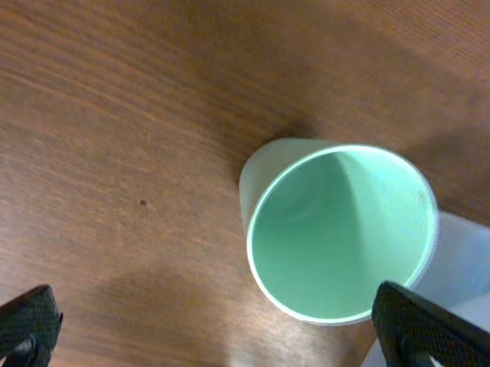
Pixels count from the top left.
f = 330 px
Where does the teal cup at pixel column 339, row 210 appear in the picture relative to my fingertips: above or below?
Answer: In the picture, the teal cup at pixel column 339, row 210 is above the fingertips.
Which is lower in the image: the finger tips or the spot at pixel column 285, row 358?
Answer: In the image, the spot at pixel column 285, row 358 appears lower than the finger tips.
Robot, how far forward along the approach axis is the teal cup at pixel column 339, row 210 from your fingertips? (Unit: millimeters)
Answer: 96 millimeters or so.
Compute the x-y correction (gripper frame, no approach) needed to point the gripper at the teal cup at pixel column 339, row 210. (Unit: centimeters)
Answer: The gripper should go 7.0 centimeters right and 2.6 centimeters down.
